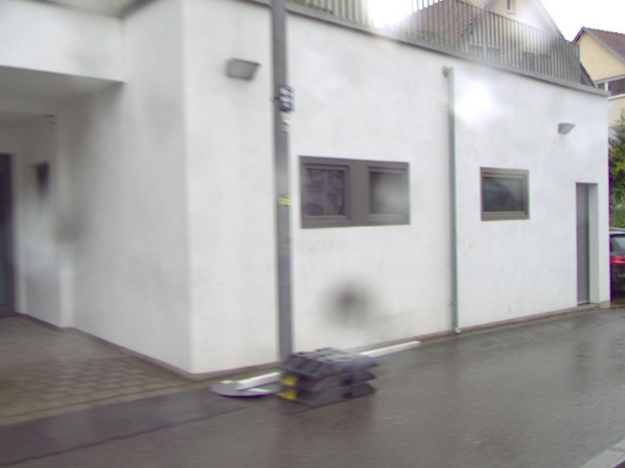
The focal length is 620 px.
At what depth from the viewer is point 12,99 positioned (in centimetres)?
656

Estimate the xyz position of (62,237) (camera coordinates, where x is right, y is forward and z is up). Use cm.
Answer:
(-296, 703, -4)

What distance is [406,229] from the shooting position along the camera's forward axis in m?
7.76

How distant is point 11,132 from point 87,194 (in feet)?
6.37

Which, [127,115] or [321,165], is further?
[321,165]

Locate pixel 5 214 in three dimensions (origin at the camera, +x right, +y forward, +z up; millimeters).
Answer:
(-4132, 7867, 255)

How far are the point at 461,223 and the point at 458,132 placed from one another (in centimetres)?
116

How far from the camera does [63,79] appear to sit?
589 cm

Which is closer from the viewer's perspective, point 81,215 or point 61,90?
point 61,90

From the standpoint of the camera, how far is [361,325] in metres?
7.13

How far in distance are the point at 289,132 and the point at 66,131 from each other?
2.81m

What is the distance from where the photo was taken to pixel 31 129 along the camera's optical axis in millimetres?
7529

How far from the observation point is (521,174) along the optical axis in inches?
389

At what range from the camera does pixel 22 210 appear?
7821 mm

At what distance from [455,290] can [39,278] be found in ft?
17.6

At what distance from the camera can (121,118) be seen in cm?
617

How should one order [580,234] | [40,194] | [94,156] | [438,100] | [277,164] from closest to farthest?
[277,164] → [94,156] → [40,194] → [438,100] → [580,234]

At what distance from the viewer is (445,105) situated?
8.34m

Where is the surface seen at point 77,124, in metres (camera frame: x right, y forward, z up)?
(-2.71, 6.87, 1.23)

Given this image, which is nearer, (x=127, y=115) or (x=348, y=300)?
(x=127, y=115)

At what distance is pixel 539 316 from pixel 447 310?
8.42 feet

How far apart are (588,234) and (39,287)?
9558 mm

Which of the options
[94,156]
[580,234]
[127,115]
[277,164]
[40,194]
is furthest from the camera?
[580,234]
